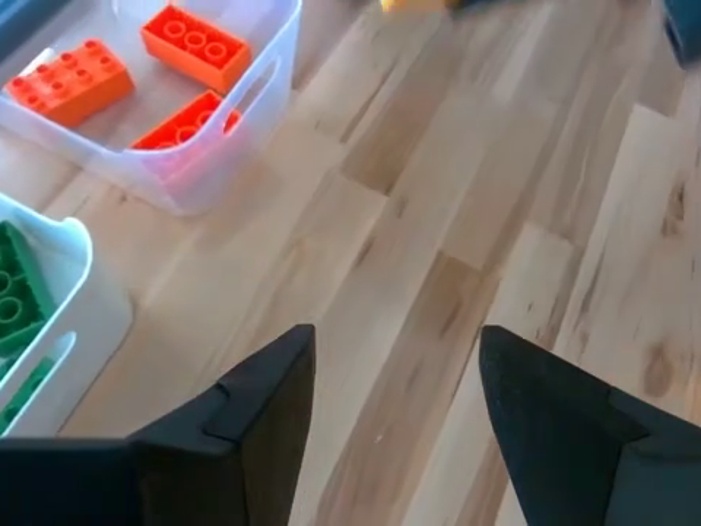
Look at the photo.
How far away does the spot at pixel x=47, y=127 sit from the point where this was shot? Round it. The camera is 25 cm from the spot at pixel x=47, y=127.
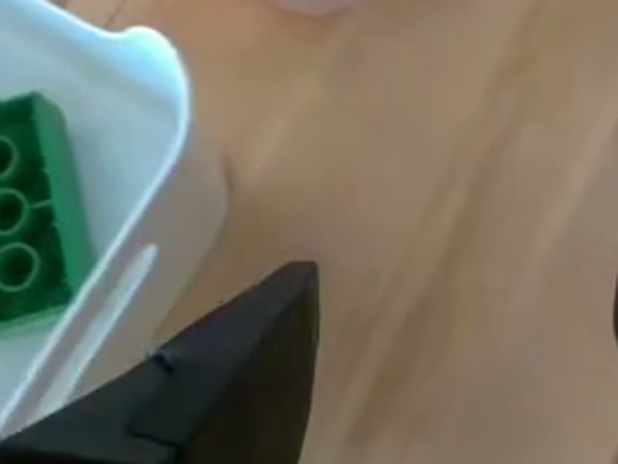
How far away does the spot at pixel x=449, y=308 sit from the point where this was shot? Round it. The camera is 23 cm from the spot at pixel x=449, y=308.
